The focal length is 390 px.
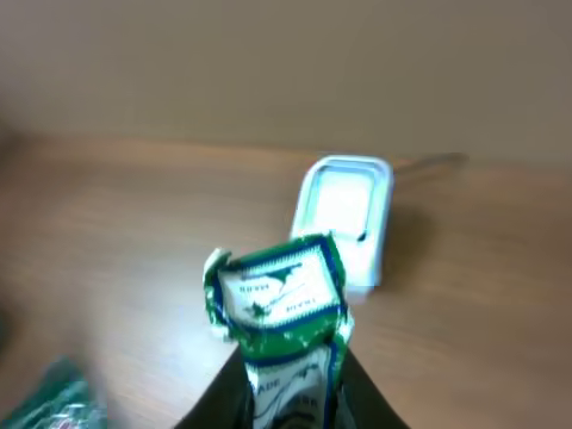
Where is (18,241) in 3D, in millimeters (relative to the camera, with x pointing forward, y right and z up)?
(645, -443, -45)

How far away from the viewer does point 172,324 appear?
472 millimetres

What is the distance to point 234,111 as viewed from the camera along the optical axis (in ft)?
1.809

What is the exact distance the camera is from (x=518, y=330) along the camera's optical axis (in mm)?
361

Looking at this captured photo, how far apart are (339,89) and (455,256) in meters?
0.232

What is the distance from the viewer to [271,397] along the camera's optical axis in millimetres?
74

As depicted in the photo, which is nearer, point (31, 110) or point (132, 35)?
point (132, 35)

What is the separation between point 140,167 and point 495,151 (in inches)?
21.34

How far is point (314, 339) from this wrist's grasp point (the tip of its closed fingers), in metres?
0.023

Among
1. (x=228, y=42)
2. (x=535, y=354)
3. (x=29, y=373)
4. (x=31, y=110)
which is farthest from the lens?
(x=31, y=110)

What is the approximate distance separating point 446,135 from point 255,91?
244mm

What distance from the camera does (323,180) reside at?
1.392 feet

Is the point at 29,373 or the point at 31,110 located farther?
the point at 31,110

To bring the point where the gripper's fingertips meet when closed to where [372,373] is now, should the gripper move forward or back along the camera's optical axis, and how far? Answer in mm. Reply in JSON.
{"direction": "forward", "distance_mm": 282}

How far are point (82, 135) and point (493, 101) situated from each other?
72.3 cm

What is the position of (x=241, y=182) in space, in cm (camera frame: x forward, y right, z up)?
(57.5, -6.6, 4.7)

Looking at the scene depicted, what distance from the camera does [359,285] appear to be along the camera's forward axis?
41.5 centimetres

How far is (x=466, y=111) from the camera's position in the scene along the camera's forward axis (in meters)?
0.418

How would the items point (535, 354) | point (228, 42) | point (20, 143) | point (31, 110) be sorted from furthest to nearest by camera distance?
point (20, 143) > point (31, 110) > point (228, 42) > point (535, 354)

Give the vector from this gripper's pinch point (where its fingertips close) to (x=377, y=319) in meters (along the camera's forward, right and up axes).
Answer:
(0.310, 0.094, -0.077)

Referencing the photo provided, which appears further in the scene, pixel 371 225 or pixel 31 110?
pixel 31 110

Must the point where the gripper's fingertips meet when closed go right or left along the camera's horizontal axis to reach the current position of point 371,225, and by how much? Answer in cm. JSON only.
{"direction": "right", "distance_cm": 8.5}

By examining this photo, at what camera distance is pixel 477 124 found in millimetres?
426

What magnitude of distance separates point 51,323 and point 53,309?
22mm

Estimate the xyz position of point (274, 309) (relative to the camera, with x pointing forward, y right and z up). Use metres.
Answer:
(0.077, -0.002, -0.019)

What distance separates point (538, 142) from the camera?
417mm

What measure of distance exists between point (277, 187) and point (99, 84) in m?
0.330
